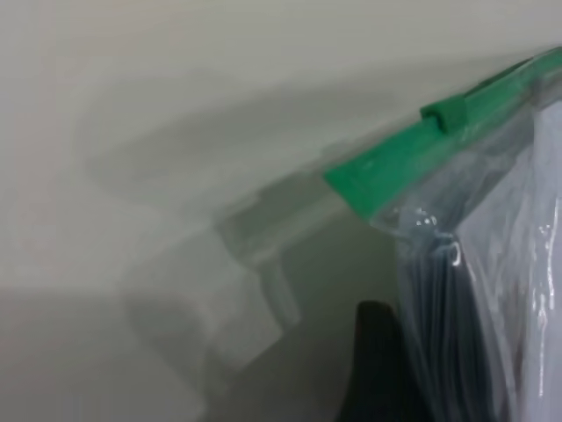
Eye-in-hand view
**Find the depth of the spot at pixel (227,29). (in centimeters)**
The range from the camera to the spot at pixel (227,29) is 12.0 centimeters.

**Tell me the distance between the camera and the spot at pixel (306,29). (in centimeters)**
Measured from the camera, the spot at pixel (306,29) is 13.0 centimeters away.

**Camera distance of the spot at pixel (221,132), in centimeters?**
The distance from the camera to the spot at pixel (221,132) comes out to 11.4 centimeters.

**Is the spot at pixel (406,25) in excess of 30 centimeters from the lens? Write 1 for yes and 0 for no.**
0

